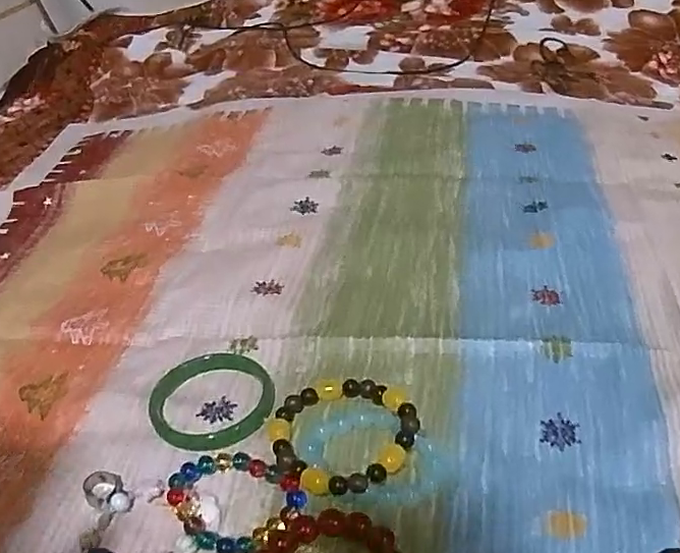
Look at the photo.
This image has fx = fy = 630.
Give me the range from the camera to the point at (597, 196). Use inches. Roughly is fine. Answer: Roughly 19 in.
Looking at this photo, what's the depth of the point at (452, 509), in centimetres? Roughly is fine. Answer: Roughly 27 cm.
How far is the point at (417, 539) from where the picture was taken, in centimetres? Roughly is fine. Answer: Roughly 26 cm.
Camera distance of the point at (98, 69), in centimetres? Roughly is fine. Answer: Roughly 95 cm.
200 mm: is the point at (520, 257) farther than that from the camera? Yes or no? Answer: Yes.
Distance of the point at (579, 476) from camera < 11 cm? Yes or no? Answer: No.
